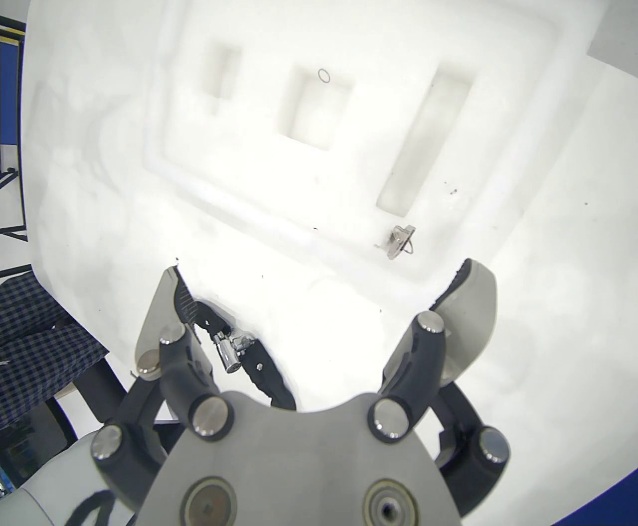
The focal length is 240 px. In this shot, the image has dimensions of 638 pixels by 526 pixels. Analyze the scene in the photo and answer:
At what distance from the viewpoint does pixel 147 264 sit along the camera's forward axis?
13.43 inches

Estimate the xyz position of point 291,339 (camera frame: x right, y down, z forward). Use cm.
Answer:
(-2.0, 10.0, 27.2)

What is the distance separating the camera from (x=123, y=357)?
0.440 meters

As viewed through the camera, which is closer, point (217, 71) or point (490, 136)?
point (490, 136)

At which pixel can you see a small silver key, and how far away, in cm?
(398, 239), 16.3 cm

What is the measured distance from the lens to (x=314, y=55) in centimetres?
16.2

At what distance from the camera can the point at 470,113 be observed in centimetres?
13.5

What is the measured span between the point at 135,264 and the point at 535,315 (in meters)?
0.475

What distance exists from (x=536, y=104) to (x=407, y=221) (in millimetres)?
96

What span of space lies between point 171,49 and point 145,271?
281 mm

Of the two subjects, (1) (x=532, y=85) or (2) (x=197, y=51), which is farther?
(2) (x=197, y=51)

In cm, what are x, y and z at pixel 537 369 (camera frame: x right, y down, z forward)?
(19.4, 10.0, 18.2)

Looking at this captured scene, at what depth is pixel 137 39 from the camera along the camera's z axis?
0.252m

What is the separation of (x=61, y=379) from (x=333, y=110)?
3.388 ft

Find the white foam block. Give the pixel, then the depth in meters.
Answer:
[249,198], 0.202 meters

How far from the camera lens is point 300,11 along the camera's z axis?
0.155 meters

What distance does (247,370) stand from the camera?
0.906 ft

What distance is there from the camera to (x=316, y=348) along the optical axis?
0.859 feet

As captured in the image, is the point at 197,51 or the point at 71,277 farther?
the point at 71,277
